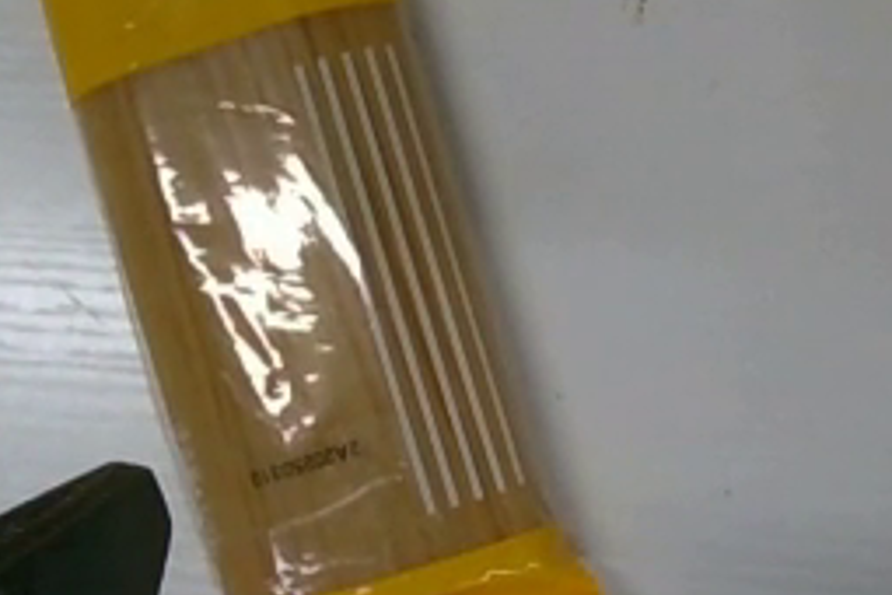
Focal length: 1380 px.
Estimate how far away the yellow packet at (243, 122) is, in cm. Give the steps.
True span ~ 7.9 cm
Opposite edges: (97, 167), (418, 70)
Span in pixels = sqrt((418 - 97)**2 + (167 - 70)**2) = 335 px
Depth = focal length * true span / span in pixels = 1380 * 7.9 / 335 = 32.5 cm
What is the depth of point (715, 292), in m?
0.34
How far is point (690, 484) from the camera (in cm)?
34.1
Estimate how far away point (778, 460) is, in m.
0.34
